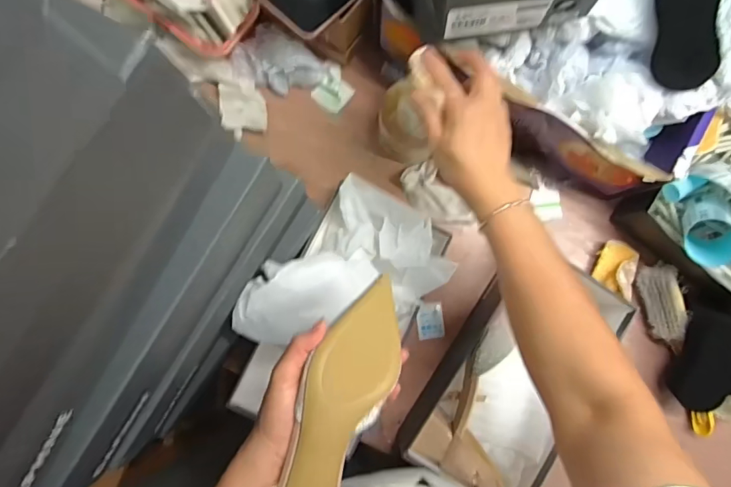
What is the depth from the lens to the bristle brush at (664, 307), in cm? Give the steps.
Edge pixels: (652, 265), (674, 350)
True span across the view ≈ 12.1 cm
Apparent span = √((674 - 652)² + (350 - 265)²) = 88 px
Focal length ≈ 480 px
Distance = focal length × true span / apparent span = 480 × 12.1 / 88 = 66.0 cm
